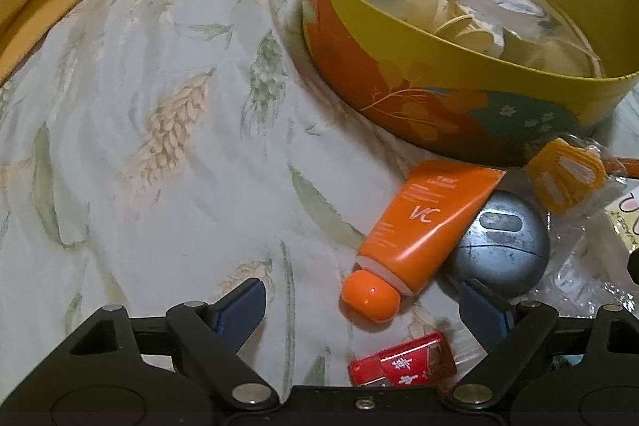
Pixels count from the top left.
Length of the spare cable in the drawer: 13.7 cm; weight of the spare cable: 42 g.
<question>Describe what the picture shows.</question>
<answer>A gripper reaches over a pale cloth with a leaf and wheat pattern, on which lie an orange tube, a round grey object, a small red packet, some clear wrappers and a colourful round container.</answer>
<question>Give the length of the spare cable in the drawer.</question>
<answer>13.7 cm</answer>
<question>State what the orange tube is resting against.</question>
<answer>The orange tube is resting against a round grey object.</answer>
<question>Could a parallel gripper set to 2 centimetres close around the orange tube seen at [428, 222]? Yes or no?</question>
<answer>no</answer>
